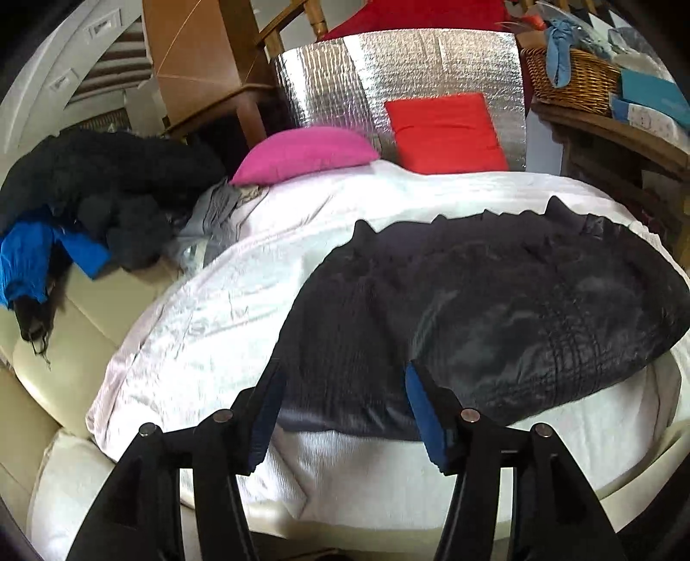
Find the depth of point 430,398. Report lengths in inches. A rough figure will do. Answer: 3 in, roughly.
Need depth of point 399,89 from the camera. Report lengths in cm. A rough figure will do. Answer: Close to 74 cm.
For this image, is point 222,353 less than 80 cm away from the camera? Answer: Yes.
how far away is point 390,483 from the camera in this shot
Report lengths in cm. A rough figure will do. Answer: 16 cm from the camera.
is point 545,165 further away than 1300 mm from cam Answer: No.
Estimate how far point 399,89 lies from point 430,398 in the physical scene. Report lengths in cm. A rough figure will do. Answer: Looks like 105 cm.
